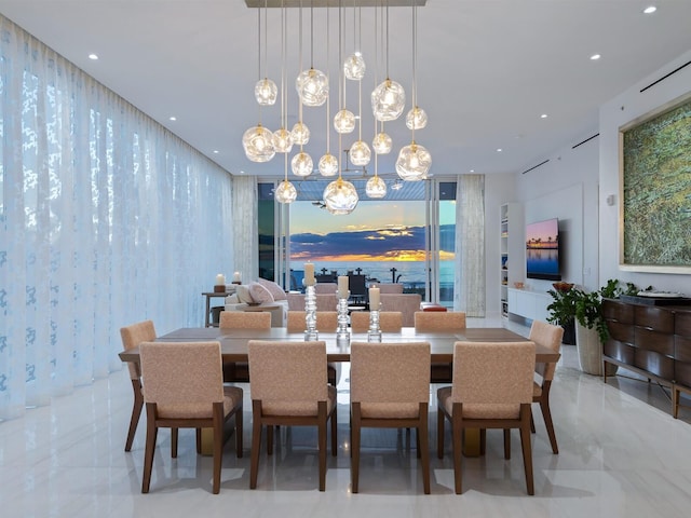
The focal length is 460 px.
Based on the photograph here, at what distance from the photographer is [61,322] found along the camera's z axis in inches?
163

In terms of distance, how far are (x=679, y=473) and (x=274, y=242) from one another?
28.3 feet

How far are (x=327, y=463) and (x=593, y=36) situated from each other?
383 cm

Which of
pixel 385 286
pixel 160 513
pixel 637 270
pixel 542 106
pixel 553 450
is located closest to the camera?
pixel 160 513

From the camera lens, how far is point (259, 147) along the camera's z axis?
3018 millimetres

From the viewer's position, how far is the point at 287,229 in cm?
1027

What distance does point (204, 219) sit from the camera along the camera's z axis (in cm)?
823

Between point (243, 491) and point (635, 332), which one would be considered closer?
point (243, 491)

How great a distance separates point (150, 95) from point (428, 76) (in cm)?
305

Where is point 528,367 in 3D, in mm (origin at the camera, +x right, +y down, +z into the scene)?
(973, 577, 2422)

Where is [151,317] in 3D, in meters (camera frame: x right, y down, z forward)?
(-2.57, 0.78, 6.04)

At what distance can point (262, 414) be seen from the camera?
255 cm

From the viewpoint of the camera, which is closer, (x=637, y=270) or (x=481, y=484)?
(x=481, y=484)

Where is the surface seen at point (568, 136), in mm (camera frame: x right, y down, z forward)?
(3306, -1817, 6754)

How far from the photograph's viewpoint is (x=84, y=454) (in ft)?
9.57

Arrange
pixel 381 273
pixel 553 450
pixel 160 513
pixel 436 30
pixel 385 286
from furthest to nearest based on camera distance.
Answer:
pixel 381 273
pixel 385 286
pixel 436 30
pixel 553 450
pixel 160 513

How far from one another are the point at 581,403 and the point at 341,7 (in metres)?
3.77

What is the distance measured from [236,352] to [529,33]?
3.31m

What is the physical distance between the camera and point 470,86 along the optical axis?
478cm

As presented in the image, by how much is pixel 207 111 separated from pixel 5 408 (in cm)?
377

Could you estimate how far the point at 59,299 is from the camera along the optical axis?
4.14m

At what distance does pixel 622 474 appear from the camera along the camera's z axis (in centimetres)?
265

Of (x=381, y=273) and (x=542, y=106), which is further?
(x=381, y=273)
